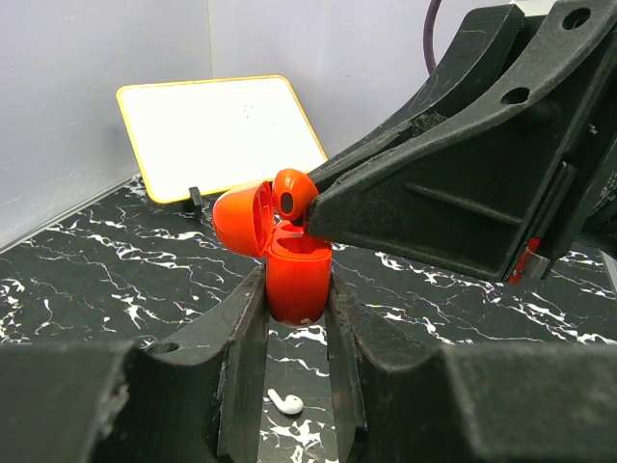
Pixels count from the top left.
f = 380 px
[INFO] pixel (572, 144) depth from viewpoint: 5.1 in
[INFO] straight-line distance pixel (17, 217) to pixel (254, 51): 19.6 in
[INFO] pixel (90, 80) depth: 21.9 in
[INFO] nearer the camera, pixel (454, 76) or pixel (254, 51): pixel (454, 76)
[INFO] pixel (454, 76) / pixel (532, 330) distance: 14.1 in
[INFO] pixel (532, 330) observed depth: 15.9 in
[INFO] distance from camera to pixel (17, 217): 19.7 in
